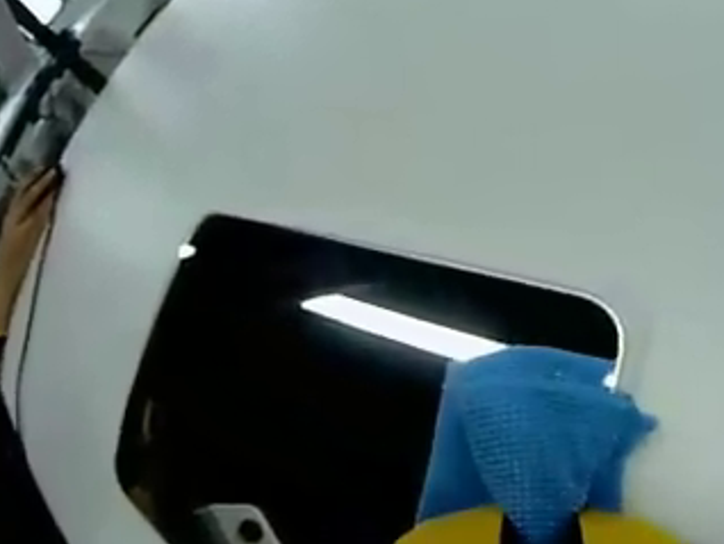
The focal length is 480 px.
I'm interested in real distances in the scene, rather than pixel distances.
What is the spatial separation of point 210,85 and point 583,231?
322 mm

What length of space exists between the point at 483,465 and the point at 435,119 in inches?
6.01

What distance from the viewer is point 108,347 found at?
288 millimetres

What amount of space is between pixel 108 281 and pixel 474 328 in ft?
0.938

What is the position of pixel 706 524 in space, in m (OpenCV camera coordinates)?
(0.088, 0.071, 0.092)

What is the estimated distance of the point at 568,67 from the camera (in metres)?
0.180

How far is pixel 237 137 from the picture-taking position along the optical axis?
0.952 feet

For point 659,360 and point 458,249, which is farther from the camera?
point 458,249

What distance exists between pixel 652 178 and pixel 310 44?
24.1 cm

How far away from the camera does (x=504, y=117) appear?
0.608 feet

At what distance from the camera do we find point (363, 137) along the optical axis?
0.734ft

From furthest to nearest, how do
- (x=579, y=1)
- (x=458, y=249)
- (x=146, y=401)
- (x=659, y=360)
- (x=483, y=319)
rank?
(x=146, y=401) → (x=579, y=1) → (x=458, y=249) → (x=483, y=319) → (x=659, y=360)

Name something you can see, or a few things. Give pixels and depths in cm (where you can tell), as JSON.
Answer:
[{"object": "mirror", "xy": [308, 401]}, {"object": "blue cleaning cloth", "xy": [524, 438], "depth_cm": 9.7}]

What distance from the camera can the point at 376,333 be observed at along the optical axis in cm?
16.9

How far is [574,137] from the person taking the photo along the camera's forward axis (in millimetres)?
163

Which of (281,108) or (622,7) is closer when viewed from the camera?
(622,7)

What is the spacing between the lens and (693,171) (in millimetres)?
133

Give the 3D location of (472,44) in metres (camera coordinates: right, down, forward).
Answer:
(0.048, -0.114, 0.216)
